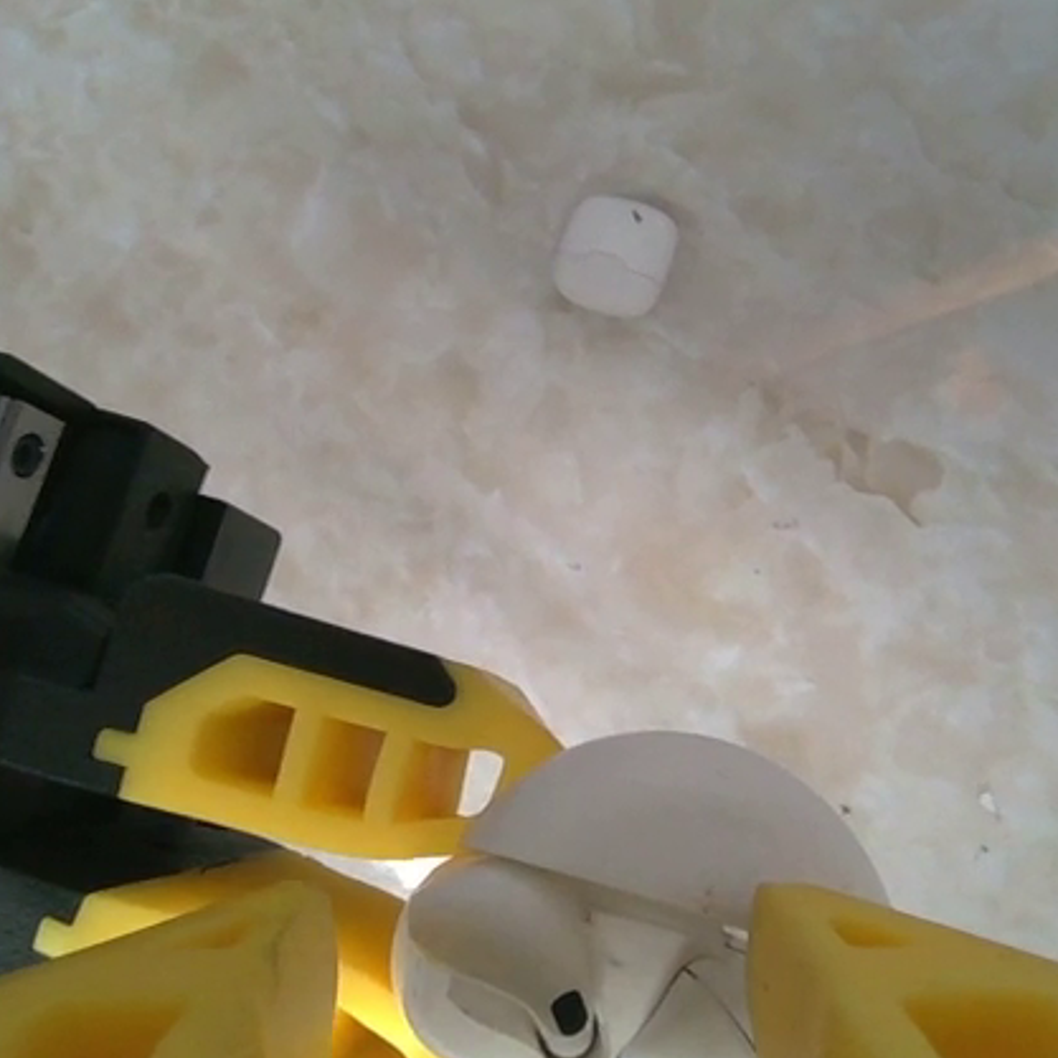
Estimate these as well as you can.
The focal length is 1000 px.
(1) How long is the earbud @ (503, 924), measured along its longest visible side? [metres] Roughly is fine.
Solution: Around 0.02 m, longest side.
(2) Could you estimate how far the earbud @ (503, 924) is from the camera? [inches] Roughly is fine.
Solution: The depth is 4 in.
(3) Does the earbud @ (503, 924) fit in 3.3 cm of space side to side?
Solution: yes
